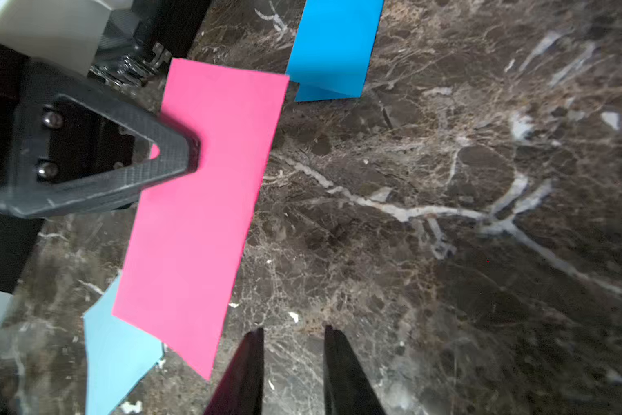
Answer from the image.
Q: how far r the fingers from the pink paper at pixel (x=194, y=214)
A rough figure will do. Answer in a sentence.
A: It measures 0.06 m.
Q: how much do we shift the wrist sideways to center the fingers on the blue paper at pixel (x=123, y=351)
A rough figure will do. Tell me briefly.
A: Should be 0.16 m left.
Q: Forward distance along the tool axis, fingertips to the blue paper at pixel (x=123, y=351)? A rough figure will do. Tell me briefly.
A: 0.11 m forward.
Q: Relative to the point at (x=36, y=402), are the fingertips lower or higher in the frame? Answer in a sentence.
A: In the frame, the fingertips appear higher than the point at (x=36, y=402).
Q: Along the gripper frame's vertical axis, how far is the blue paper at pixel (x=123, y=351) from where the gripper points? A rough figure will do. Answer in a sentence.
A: Offset is 0.17 m down.
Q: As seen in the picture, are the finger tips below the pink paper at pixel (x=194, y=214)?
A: Yes.
